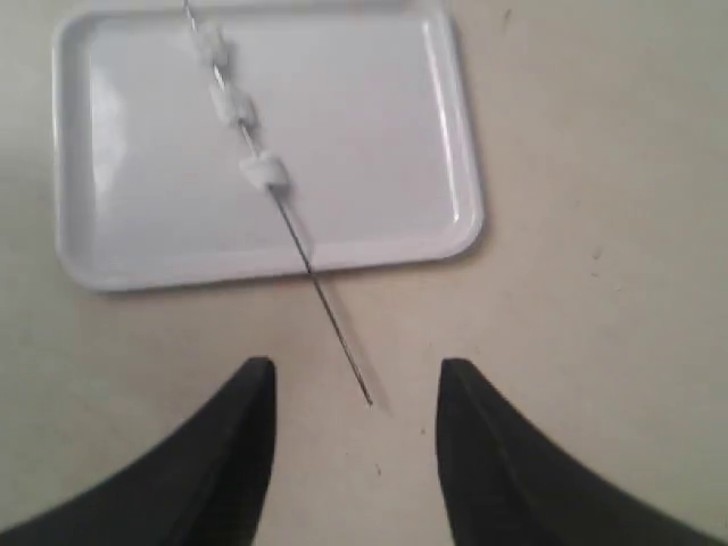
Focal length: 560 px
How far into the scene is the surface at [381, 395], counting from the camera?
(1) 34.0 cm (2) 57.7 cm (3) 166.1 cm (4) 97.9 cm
1
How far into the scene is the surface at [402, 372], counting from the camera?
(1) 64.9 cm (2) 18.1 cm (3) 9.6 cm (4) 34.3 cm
4
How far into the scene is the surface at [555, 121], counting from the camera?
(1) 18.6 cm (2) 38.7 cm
2
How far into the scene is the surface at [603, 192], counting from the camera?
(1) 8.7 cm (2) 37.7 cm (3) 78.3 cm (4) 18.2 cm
2
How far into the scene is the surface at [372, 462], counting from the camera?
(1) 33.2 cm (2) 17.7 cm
1
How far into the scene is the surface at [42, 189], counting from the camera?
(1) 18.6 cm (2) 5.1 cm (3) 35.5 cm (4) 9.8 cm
3
